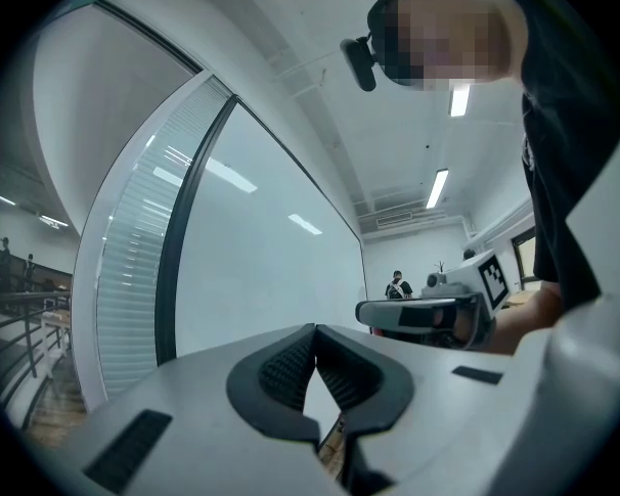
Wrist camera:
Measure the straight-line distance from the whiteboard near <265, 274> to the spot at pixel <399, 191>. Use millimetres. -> 3879
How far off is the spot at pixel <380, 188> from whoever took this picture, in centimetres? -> 314.4
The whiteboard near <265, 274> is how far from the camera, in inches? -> 11.0
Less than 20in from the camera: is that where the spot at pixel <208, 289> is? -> yes
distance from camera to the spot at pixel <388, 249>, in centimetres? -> 394.4
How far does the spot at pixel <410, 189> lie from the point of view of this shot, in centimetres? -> 308.4
